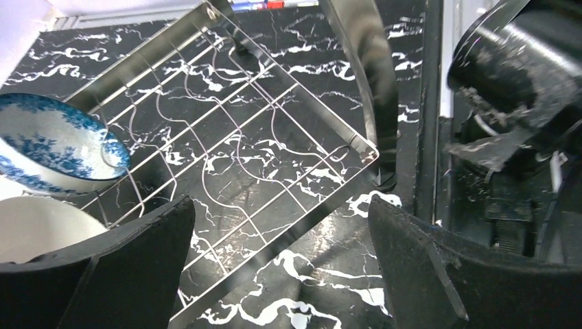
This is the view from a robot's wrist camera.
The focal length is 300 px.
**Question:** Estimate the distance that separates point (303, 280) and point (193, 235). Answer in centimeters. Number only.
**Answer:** 12.0

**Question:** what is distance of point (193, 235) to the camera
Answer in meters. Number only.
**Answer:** 0.297

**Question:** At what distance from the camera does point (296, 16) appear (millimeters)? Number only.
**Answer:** 399

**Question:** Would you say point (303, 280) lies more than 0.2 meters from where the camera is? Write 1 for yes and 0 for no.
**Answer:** 1

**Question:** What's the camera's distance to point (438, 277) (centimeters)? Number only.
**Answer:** 8.2

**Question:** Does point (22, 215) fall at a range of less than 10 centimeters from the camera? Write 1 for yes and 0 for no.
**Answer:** 0

